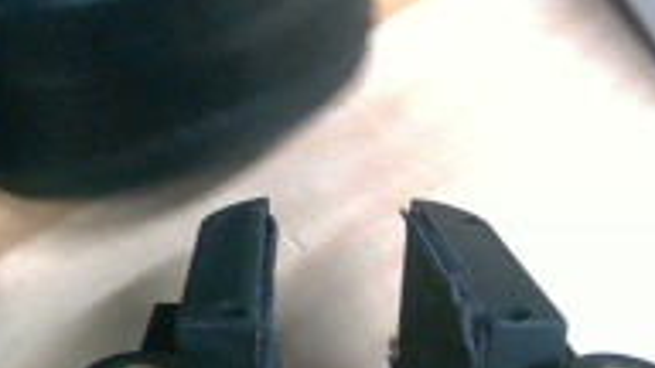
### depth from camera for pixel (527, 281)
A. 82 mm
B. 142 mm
A

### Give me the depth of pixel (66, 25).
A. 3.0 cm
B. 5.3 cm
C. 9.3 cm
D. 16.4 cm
C

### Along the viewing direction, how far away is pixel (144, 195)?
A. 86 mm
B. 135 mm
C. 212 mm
B

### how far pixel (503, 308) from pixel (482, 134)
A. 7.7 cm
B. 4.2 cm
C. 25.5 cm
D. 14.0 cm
A

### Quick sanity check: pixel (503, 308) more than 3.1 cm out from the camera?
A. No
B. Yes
B

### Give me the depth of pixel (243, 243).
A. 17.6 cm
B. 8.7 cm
B

